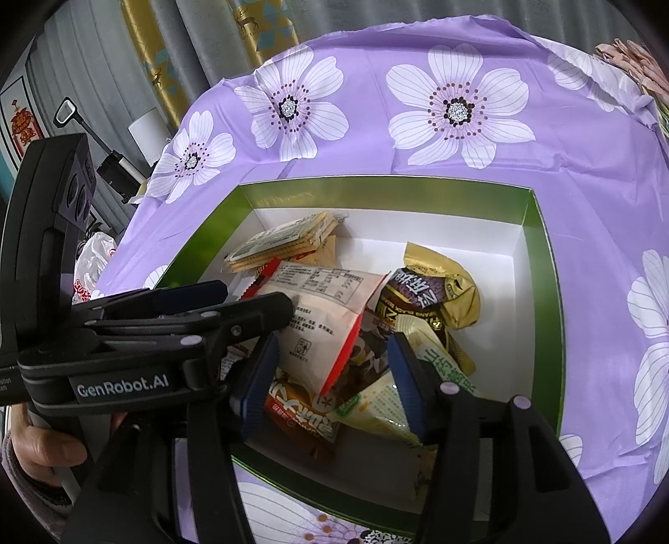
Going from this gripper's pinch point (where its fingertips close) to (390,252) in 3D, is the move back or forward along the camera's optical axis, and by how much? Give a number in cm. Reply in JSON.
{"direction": "forward", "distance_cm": 9.1}

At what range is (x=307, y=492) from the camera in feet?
0.23

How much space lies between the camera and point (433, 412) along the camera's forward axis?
0.07 m

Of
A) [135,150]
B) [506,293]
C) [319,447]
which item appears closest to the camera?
[319,447]

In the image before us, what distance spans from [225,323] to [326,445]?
3.52 inches

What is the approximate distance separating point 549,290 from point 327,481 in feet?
0.54

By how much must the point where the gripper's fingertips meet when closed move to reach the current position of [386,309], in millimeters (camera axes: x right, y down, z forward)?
(27, -17, 10)

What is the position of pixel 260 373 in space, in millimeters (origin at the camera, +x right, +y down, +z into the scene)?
(-27, 36, 84)

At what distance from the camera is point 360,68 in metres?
0.32

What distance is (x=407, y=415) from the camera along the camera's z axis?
0.252ft

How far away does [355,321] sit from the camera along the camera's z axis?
11.5 cm

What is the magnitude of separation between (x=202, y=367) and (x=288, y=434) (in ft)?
0.30

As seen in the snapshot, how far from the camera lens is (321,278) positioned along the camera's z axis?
0.461ft

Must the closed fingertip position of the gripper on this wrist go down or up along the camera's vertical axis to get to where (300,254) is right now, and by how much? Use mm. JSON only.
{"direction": "up", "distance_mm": 51}

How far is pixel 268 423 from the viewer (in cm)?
14.8

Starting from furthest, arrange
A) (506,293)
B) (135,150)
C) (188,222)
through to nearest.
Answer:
(135,150) > (188,222) > (506,293)

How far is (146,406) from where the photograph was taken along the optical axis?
54mm

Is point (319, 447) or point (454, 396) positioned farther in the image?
point (319, 447)

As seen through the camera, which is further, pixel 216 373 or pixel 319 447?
pixel 319 447

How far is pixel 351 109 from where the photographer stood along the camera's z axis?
1.216 ft

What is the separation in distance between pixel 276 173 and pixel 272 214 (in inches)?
6.64

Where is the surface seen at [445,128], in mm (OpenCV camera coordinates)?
(167, -221, 319)

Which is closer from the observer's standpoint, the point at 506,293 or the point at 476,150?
the point at 506,293

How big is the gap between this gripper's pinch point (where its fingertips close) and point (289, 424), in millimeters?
60

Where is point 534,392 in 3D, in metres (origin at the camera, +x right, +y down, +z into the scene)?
(0.097, 0.058, 0.086)

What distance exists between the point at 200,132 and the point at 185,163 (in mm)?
88

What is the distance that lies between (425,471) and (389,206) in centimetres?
18.4
